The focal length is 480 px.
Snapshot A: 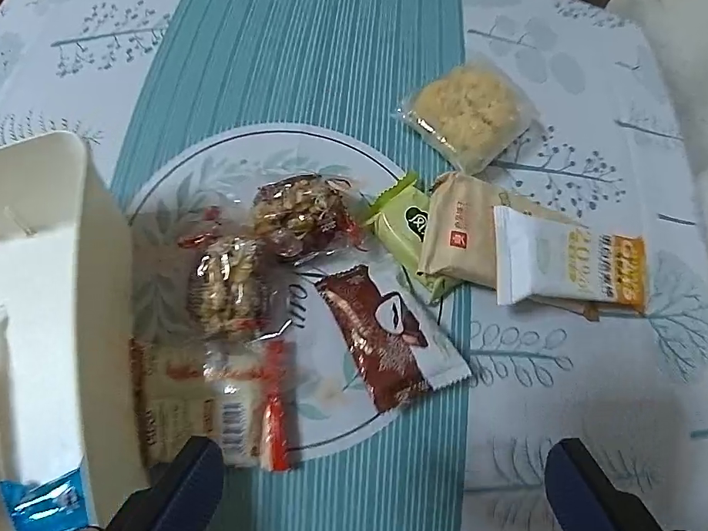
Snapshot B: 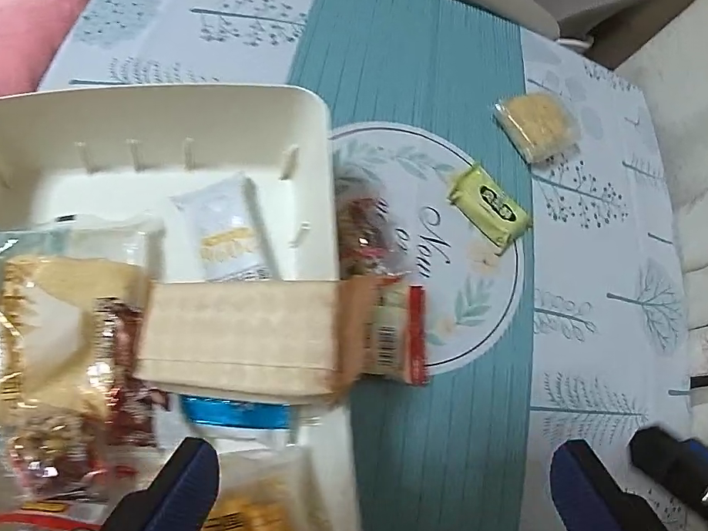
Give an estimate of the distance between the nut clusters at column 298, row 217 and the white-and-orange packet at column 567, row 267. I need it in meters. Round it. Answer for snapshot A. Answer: 0.15 m
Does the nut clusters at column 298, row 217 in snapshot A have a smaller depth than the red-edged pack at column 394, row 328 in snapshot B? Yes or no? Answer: yes
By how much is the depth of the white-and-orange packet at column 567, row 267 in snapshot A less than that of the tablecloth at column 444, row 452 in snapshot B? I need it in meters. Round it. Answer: 0.07 m
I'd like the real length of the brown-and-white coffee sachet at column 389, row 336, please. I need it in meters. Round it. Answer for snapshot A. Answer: 0.08 m
